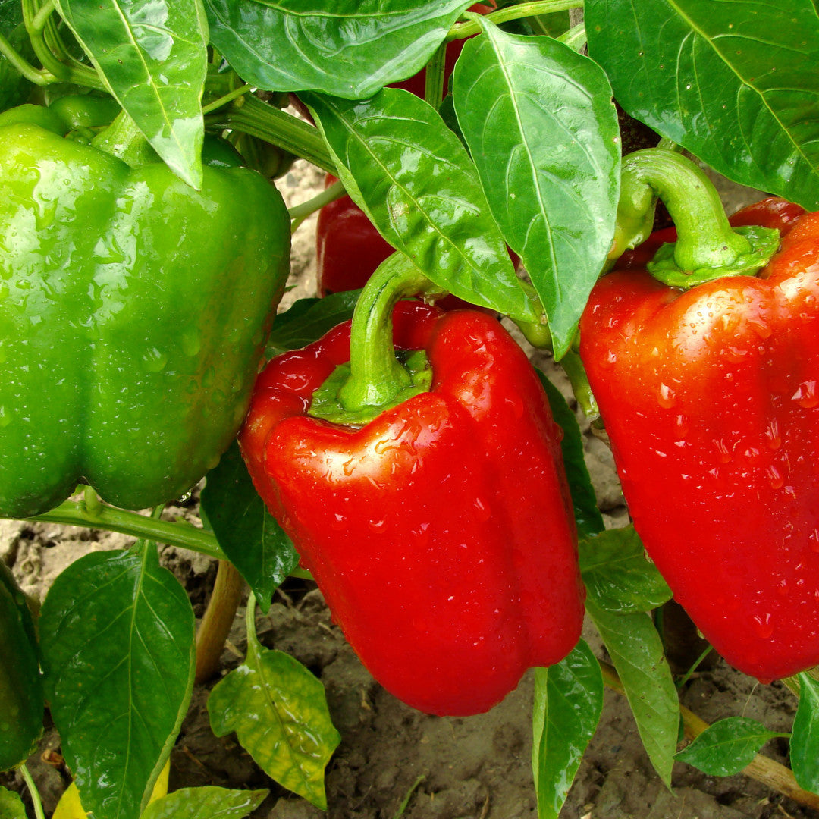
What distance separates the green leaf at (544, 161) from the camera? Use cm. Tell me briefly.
The estimated depth of the green leaf at (544, 161) from the camera is 28.2 cm.
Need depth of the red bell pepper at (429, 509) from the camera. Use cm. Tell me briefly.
From the lens, the red bell pepper at (429, 509) is about 32.5 cm away.
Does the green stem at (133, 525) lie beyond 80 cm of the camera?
no
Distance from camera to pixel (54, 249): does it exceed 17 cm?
yes
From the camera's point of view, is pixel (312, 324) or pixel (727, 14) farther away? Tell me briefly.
Between pixel (727, 14) and pixel (312, 324), the one lying at greater depth is pixel (312, 324).
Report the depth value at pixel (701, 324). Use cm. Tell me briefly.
Pixel (701, 324) is at a depth of 30.3 cm.
